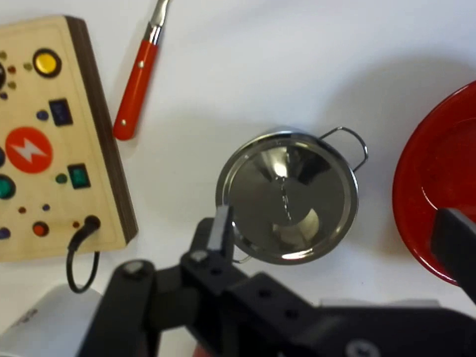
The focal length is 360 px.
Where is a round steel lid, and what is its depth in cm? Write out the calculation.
Location: (288, 185)
Edge pixels: (259, 136), (318, 257)
Size in pixels = √((318 - 259)² + (257 - 136)²) = 135 px
Real size ≈ 9.9 cm
Distance from the camera = focal length · real size / size in pixels = 360 · 9.9 / 135 = 26.4 cm
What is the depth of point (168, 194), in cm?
33.6
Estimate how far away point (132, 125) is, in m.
0.313
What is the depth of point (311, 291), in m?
0.350
